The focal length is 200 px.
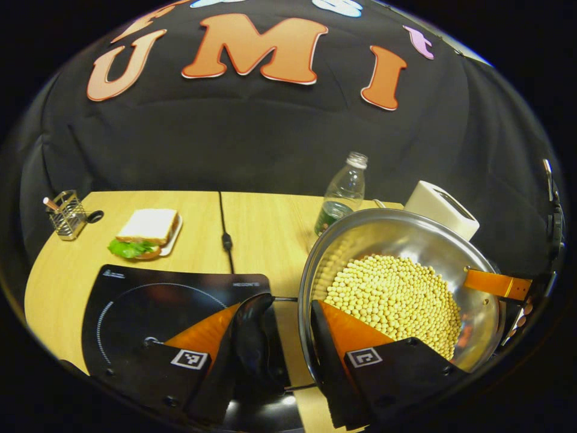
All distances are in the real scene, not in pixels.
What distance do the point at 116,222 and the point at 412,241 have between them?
2.058 ft

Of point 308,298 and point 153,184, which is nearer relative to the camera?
point 308,298

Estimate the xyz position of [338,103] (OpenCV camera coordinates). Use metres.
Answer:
(0.148, -0.365, 0.449)

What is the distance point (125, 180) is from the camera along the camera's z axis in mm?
438

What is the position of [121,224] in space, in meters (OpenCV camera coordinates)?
(-0.416, 0.021, 0.345)

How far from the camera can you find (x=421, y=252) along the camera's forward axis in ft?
0.774

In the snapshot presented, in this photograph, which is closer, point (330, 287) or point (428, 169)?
point (330, 287)

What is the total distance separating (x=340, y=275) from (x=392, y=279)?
0.077 m

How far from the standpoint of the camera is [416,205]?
469 millimetres

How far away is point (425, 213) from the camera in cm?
43.1

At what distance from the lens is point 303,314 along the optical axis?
11.1cm

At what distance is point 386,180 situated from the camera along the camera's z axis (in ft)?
2.173

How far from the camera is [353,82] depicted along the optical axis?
404 millimetres

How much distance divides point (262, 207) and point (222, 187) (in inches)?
6.10

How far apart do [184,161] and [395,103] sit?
0.705 metres

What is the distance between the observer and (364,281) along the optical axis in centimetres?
20.4

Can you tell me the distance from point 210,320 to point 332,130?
0.575m

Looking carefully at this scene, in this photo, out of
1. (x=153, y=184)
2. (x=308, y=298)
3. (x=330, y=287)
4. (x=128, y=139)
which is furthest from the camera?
(x=153, y=184)

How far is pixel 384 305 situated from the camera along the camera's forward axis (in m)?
0.177

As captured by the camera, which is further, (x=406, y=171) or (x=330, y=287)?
(x=406, y=171)

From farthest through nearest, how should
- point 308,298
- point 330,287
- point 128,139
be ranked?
point 128,139, point 330,287, point 308,298

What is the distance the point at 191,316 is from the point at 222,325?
0.450 feet

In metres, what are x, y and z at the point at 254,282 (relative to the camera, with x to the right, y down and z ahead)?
(-0.050, 0.113, 0.272)
